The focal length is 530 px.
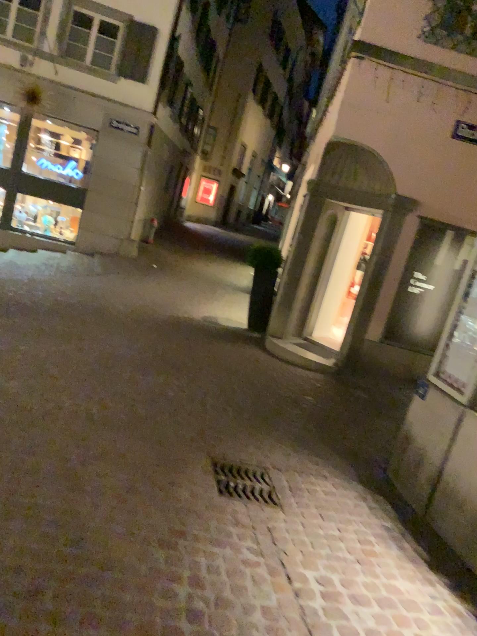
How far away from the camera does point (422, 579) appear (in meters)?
2.59

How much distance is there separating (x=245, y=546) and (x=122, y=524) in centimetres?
59

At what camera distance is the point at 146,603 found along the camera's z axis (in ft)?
6.25

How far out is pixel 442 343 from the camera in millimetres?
3639

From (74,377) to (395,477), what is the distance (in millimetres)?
2556

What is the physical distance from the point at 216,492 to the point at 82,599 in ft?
3.93

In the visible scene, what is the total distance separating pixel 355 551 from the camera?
2.70 m

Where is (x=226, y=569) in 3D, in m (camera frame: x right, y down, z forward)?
(-0.05, 1.10, 2.26)

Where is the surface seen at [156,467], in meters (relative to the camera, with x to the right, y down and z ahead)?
(-0.47, 0.90, 3.06)

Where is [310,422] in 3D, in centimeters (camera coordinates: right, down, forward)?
(63, 96, 455)

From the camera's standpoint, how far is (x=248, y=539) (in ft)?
8.39

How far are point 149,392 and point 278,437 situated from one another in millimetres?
1116

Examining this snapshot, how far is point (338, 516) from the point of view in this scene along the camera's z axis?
3051 millimetres

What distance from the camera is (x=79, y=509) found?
2396mm

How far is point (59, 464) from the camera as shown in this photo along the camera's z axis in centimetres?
277

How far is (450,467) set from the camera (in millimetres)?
3193
